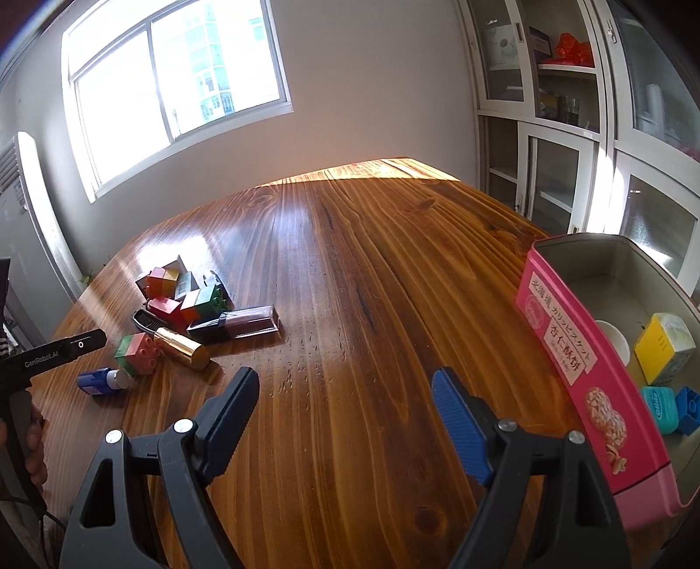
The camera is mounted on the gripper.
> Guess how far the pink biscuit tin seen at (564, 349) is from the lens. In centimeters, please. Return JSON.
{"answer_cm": 14.1}
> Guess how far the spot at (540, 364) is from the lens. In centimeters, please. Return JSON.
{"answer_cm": 16.0}
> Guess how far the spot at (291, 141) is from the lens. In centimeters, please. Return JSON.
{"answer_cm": 111.6}
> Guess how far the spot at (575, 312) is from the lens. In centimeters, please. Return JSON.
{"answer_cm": 12.5}
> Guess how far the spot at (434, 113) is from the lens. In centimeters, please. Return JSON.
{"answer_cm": 109.1}
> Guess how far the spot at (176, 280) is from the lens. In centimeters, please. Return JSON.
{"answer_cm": 29.2}
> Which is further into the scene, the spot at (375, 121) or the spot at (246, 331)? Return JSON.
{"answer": "spot at (375, 121)"}
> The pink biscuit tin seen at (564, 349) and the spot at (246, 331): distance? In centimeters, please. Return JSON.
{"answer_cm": 26.2}
